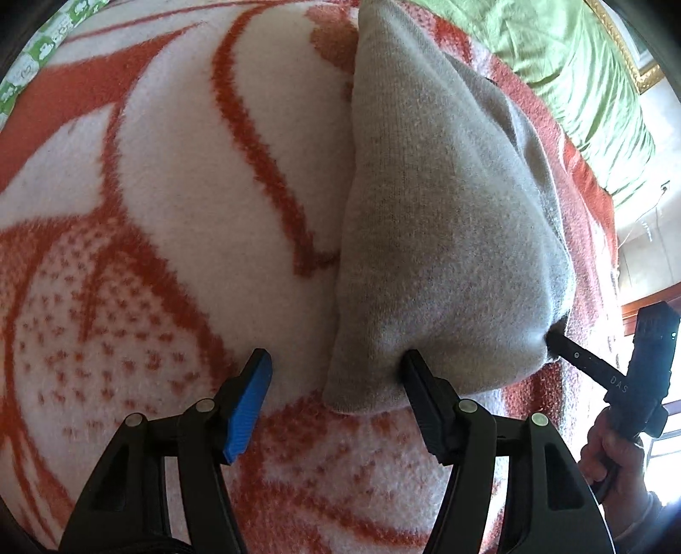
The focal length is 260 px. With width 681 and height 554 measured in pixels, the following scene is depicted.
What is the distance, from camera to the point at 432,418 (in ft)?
0.25

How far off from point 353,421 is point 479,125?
0.617ft

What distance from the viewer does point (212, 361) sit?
108mm

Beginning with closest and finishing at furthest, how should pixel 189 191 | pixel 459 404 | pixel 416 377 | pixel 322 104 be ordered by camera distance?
pixel 459 404, pixel 416 377, pixel 189 191, pixel 322 104

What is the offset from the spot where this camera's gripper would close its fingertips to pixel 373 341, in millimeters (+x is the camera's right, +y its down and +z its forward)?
(16, -13, -25)

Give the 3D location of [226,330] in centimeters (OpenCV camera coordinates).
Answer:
(-5.0, 2.0, 11.4)

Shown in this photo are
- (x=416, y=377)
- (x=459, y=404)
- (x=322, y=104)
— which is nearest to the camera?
(x=459, y=404)

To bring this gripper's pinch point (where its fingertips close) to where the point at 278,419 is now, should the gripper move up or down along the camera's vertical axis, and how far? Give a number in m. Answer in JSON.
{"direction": "down", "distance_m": 0.028}

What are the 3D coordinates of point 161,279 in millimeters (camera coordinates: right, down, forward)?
(-82, -4, 106)

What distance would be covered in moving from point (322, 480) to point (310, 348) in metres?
0.07

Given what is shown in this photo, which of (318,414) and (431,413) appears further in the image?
(318,414)

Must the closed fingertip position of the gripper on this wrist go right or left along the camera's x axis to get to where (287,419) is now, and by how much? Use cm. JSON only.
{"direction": "left", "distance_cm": 2.2}

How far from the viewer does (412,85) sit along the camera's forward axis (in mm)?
104

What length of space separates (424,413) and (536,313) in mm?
101

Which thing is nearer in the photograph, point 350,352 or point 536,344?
point 350,352

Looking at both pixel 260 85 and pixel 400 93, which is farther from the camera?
pixel 260 85

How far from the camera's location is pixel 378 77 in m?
0.10

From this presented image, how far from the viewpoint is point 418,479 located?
4.87 inches

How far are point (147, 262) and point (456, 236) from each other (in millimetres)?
143

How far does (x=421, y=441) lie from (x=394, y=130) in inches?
6.57

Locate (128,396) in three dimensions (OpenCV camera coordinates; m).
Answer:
(-0.096, 0.050, 0.086)

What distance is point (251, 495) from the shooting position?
0.311 ft

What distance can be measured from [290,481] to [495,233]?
0.518ft

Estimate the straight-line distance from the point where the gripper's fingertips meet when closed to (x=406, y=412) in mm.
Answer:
56

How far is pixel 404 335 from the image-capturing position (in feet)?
0.35

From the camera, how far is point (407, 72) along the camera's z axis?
10.5cm

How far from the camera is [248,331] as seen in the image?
118 millimetres
